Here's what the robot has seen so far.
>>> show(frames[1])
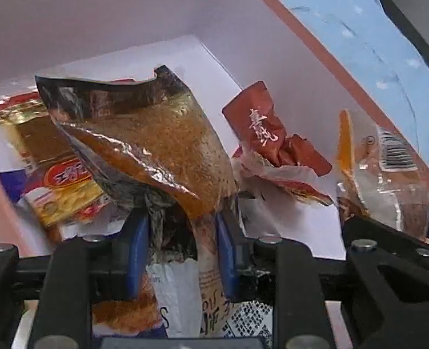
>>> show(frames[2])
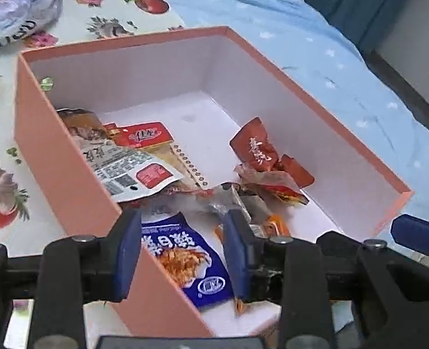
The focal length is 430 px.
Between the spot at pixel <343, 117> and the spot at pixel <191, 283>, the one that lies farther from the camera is the spot at pixel <343, 117>.
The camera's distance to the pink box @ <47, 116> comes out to 36.1 cm.
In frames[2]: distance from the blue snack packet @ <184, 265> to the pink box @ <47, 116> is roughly 19.2 cm
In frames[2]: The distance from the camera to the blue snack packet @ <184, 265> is 41.4 cm.
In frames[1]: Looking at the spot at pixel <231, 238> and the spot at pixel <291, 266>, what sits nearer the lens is the spot at pixel <291, 266>.
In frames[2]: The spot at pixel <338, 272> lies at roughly 10.2 cm from the camera.
